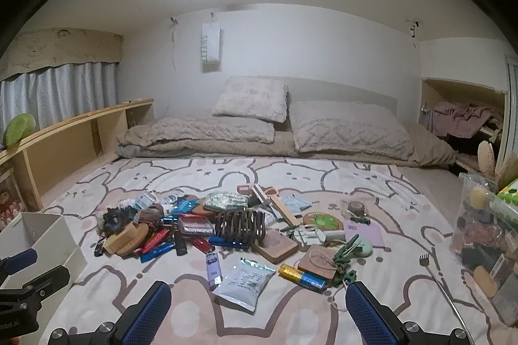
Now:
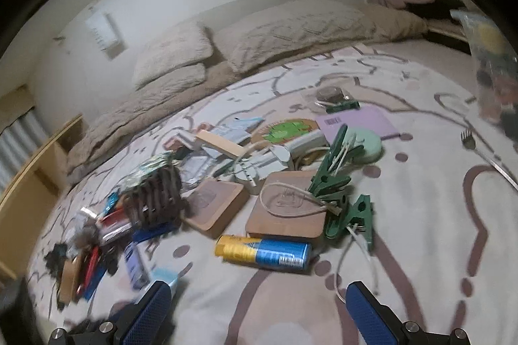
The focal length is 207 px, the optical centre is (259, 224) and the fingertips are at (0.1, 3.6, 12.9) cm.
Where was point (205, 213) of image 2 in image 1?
[273, 249]
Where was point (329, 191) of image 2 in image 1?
[340, 262]
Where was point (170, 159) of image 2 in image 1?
[248, 203]
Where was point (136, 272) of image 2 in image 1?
[216, 263]
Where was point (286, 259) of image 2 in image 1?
[314, 283]
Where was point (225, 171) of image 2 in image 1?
[287, 231]
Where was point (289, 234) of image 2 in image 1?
[318, 274]
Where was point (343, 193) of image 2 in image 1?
[345, 266]
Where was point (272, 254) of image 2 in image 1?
[308, 280]
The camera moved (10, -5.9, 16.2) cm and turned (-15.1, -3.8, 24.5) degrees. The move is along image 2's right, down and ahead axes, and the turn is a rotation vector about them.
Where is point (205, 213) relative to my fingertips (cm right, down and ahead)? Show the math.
Match in image 1: (273, 249)
Lens distortion: small
Corrected for the turn = (273, 249) rotated by (15.1, 3.8, -24.5) degrees = (284, 185)
Shift in x = 284 - 205 = 79 px
Pixels from centre = 284 - 259 = 25 px
Depth = (focal length · move right - pixels from centre · move ahead) / shift = (207 · 10 - 25 · 16.2) / 79 = (2070 - 405) / 79 = 1665 / 79 = 21.1 cm
Right of the camera = (x - centre x) · depth / focal length = (205 - 259) · 21.1 / 207 = -5.5 cm
Down from the camera = (y - centre y) · depth / focal length = (213 - 224) · 21.1 / 207 = -1.1 cm
From the fingertips = (right, down, depth) - fingertips = (-5.5, -1.1, 21.1) - (0.1, 3.6, 12.9) = (-5.6, -4.7, 8.2) cm
Between the fingers? no
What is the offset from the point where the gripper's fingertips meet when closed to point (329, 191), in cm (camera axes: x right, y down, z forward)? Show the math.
Match in image 1: (340, 262)
Lens distortion: too large to triangulate
Depth ≈ 15.1 cm
Right of the camera ≈ 5.4 cm
Down from the camera ≈ -2.5 cm
From the fingertips = (right, down, depth) - fingertips = (5.4, -2.5, 15.1) - (0.1, 3.6, 12.9) = (5.3, -6.1, 2.2) cm
Between the fingers? no
